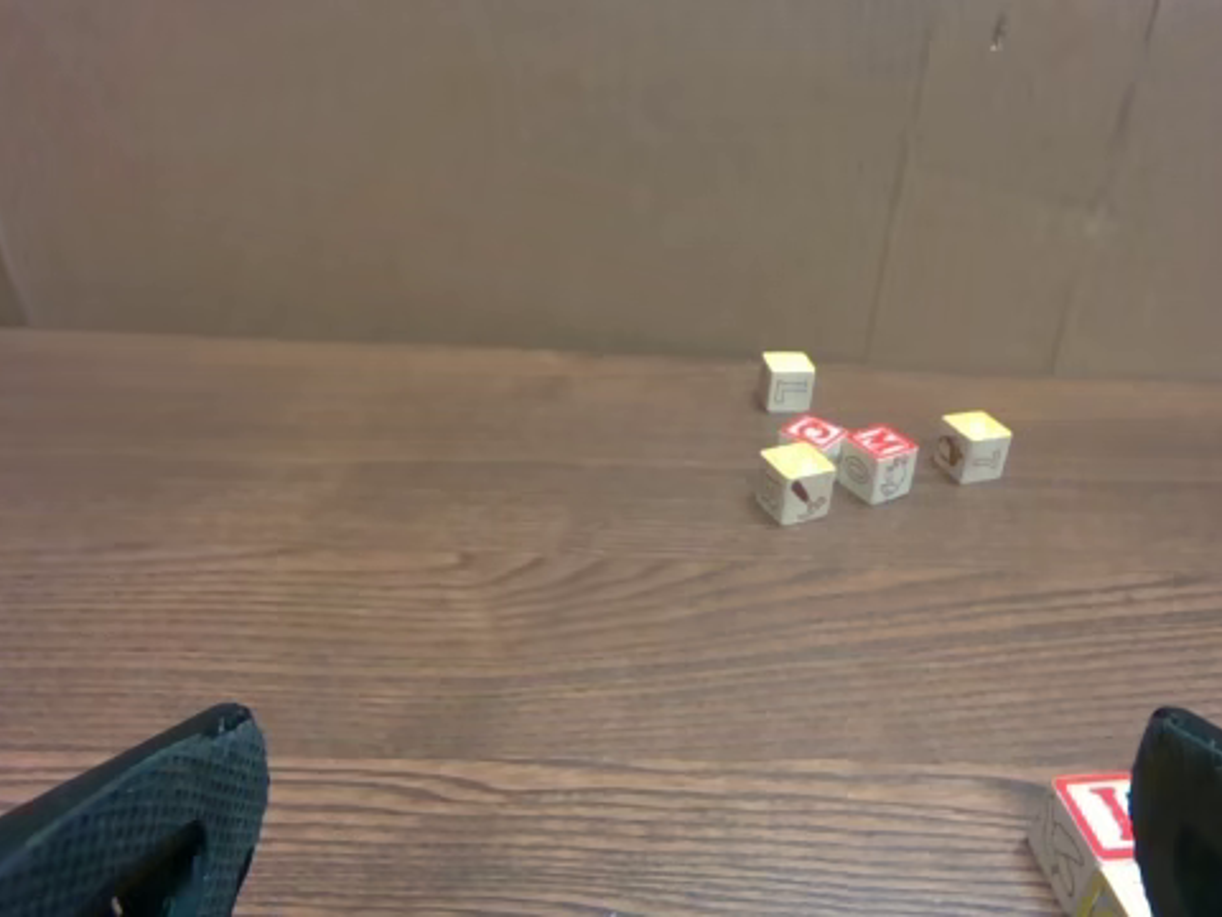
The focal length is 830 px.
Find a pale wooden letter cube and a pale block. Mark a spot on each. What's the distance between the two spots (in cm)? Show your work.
Pale wooden letter cube: pixel (795, 482), depth ≈ 42.3 cm
Pale block: pixel (879, 449), depth ≈ 45.1 cm
Gap across the image ≈ 5.2 cm
Depth gap = 45.1 − 42.3 = 2.8 cm
Total distance = √(gap across the image² + depth gap²) = √(5.2² + 2.8²) = 5.9 cm
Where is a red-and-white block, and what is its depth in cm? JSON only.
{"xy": [1083, 844], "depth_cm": 24.7}
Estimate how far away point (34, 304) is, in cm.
62.1
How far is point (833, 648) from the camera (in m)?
0.358
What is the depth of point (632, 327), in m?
0.624
